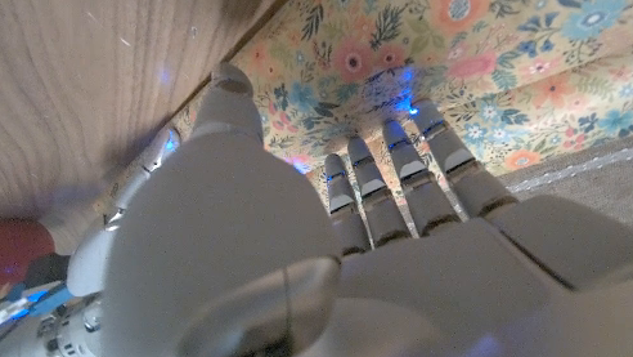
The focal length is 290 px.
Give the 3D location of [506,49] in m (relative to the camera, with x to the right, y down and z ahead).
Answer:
(0.075, -0.046, 0.104)

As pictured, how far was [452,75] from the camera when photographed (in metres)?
0.112

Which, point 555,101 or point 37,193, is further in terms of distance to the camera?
point 37,193

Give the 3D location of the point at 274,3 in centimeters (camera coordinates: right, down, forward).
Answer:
(-1.7, -6.7, 11.8)

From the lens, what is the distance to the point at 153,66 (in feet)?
0.465

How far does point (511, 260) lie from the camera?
0.056 m

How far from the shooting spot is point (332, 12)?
107 mm

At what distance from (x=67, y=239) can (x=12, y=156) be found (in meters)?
0.216

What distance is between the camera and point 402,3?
9.8cm

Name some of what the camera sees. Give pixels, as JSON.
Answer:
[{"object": "red ball", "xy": [0, 253]}]

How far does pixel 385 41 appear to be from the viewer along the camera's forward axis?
107mm

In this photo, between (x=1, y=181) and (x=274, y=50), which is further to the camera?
(x=1, y=181)

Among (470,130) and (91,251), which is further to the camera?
(91,251)

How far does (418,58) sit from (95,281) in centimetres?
26.4

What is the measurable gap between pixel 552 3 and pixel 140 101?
19.3 cm

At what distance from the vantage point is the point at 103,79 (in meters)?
0.146

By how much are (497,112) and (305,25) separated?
0.092 meters

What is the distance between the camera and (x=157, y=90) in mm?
157
